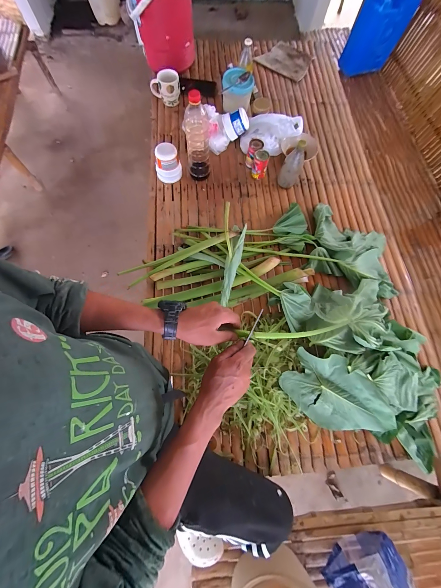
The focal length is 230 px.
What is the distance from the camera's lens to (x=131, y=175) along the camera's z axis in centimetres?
176.0

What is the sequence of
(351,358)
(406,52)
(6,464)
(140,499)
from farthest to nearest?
1. (406,52)
2. (351,358)
3. (140,499)
4. (6,464)

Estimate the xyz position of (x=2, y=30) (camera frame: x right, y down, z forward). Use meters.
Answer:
(-1.497, -1.807, 1.597)

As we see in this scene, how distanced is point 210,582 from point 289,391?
2.479ft

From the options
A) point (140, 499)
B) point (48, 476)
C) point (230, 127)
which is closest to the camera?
point (48, 476)

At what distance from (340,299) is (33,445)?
2.231ft

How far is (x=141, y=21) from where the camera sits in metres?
0.895

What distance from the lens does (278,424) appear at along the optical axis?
61.1 cm

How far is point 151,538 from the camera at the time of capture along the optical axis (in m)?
0.307

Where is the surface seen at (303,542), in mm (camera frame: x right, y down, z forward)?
(300, 892, 837)

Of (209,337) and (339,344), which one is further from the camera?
(339,344)

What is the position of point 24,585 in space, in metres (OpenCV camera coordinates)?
(-0.130, 0.193, 0.155)

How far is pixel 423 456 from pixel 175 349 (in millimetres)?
711

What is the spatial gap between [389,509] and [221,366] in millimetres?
1050

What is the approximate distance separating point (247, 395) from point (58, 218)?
192.2 cm

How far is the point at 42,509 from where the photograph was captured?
175 mm

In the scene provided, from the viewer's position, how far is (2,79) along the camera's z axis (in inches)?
57.97

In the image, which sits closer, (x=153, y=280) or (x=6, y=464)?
(x=6, y=464)

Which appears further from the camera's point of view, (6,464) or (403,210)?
(403,210)

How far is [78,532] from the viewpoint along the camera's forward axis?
0.198 metres

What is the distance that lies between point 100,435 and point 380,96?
7.929 feet

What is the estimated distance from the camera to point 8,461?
0.167 meters

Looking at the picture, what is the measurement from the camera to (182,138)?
94.6 centimetres
